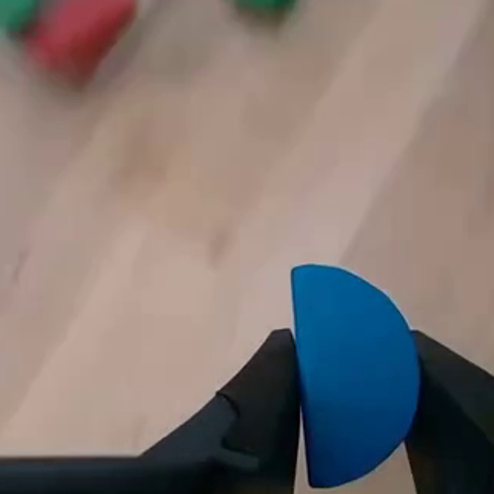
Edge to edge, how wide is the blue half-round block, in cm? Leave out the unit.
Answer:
2.0
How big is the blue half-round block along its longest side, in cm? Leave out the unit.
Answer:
3.4
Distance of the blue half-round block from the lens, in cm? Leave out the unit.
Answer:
8.6
